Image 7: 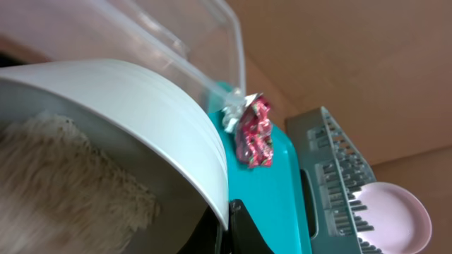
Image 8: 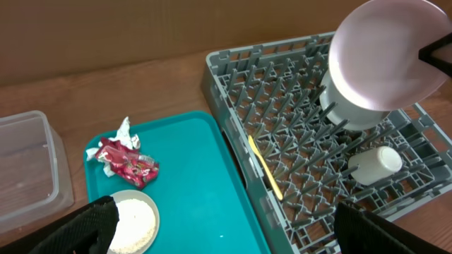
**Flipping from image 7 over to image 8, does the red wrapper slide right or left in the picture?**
Left

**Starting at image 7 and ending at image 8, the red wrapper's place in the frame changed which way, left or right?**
Left

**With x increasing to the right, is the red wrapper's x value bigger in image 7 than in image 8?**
Yes

